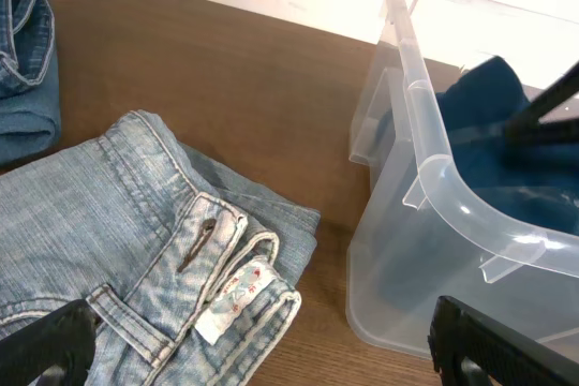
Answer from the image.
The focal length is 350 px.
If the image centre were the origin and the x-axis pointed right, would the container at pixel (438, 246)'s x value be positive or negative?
positive
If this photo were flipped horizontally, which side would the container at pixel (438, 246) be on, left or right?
left
